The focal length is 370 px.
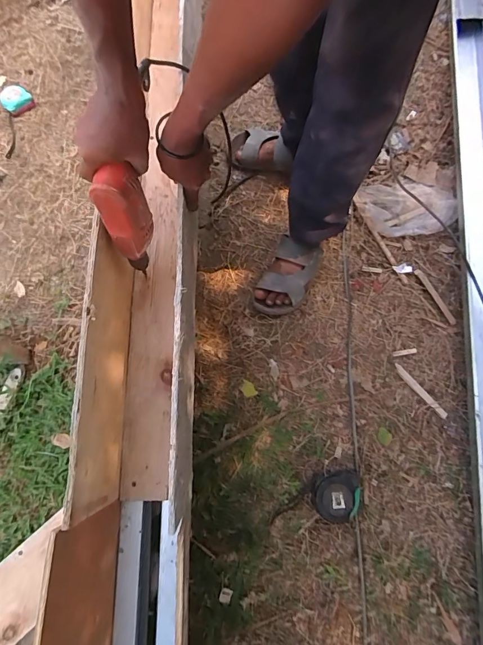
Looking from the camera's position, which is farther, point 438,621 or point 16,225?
point 16,225

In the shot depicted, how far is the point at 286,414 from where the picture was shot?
760 millimetres

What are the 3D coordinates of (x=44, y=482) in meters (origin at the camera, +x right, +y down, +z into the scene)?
(-0.377, 0.306, 0.709)

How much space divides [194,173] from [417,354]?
60.7 centimetres

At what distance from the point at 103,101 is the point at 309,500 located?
72.7cm

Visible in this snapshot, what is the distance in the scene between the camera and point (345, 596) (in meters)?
0.68

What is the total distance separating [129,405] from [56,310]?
314mm

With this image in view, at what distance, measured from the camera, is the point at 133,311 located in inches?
26.29

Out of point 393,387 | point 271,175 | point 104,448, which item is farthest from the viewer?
point 271,175

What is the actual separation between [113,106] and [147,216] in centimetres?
15.6

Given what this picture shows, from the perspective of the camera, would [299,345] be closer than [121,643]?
No

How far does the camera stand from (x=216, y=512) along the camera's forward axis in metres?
0.70

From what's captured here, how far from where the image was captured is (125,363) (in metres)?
0.64

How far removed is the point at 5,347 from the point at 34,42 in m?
0.89

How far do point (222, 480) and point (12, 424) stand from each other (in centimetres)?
42.7

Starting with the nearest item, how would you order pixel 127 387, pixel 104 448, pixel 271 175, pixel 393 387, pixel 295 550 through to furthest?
pixel 104 448 < pixel 127 387 < pixel 295 550 < pixel 393 387 < pixel 271 175

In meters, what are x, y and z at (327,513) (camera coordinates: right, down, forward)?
(0.164, 0.361, 0.701)

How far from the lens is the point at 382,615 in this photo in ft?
2.19

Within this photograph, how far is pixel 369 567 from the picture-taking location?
2.266ft

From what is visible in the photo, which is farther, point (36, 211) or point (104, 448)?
point (36, 211)

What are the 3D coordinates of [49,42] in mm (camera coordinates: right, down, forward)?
(-525, -765, 1009)

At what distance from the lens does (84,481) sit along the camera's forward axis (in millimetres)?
457

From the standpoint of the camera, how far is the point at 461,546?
2.277 ft
